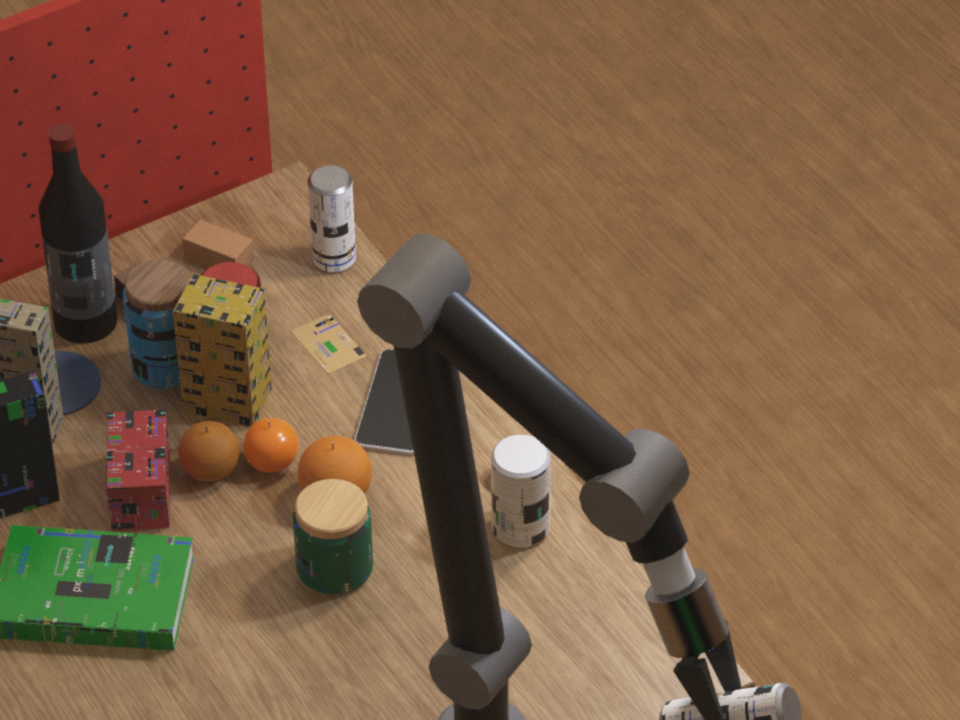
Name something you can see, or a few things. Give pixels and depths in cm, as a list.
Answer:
- jar (333, 536): 381.3 cm

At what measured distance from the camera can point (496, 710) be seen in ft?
11.95

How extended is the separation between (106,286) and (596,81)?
75.71 inches

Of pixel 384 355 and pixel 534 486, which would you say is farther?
pixel 384 355

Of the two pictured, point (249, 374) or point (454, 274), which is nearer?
point (454, 274)

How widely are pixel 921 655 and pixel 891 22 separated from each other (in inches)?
55.62

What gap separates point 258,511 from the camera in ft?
13.03

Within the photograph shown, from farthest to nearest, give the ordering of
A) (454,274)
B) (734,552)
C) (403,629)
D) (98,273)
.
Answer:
(734,552)
(98,273)
(403,629)
(454,274)

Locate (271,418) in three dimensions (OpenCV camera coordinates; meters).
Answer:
(-0.238, 0.067, 4.000)

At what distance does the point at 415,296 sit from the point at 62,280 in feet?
3.12

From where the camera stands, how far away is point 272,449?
13.035 ft

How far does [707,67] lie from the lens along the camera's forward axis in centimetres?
592.1

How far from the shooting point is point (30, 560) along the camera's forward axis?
3.88m

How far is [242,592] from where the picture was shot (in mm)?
3886

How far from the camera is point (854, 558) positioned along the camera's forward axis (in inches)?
202.21

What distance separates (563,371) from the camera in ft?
17.76

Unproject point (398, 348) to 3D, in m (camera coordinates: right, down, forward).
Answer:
(-0.077, -0.011, 3.318)

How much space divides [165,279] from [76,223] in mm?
121
